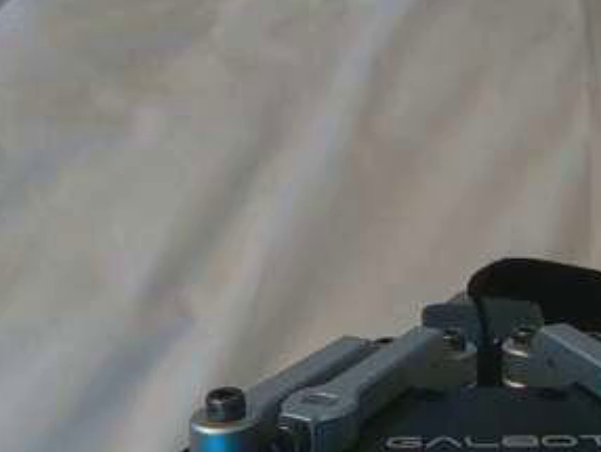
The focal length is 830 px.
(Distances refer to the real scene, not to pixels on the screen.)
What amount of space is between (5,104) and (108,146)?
3.23 inches

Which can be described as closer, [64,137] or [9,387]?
[9,387]

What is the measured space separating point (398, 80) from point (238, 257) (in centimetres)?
19.6

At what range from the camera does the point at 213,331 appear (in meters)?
0.424

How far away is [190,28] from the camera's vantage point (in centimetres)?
68.0

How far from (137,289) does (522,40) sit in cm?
34.0

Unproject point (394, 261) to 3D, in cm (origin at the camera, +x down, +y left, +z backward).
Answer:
(1.9, -5.1, -44.8)

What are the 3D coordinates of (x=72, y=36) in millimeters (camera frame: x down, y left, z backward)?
(-146, 172, -653)

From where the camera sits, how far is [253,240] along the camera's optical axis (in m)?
0.470

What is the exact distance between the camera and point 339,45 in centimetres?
63.7

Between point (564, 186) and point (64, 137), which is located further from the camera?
point (64, 137)

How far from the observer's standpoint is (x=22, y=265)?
0.467 m

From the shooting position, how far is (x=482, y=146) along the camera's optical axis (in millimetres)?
515

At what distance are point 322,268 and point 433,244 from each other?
0.062m

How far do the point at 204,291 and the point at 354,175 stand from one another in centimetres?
11.9

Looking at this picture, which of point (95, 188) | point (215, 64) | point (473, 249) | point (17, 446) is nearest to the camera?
point (17, 446)

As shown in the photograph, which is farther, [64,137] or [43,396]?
[64,137]

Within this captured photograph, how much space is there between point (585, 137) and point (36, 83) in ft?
1.230

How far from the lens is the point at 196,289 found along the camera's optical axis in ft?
1.463

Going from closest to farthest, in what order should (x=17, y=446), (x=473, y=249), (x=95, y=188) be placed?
(x=17, y=446) → (x=473, y=249) → (x=95, y=188)

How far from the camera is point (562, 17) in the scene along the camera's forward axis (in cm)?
63.1

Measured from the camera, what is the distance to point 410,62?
598 millimetres

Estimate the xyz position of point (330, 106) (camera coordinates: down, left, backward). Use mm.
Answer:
(-82, -21, -567)
